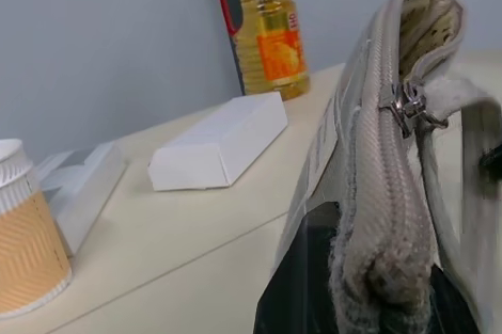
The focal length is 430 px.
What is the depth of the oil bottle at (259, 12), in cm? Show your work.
Physical size ≈ 9.8 cm
Endpoints: (225, 19), (294, 6)
Size in pixels = √((294 − 225)² + (19 − 6)²) = 70 px
Distance from the camera = focal length × physical size ÷ size in pixels = 430 × 9.8 ÷ 70 = 60.2 cm
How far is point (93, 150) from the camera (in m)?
0.44
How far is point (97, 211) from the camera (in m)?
0.37
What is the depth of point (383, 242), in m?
0.06
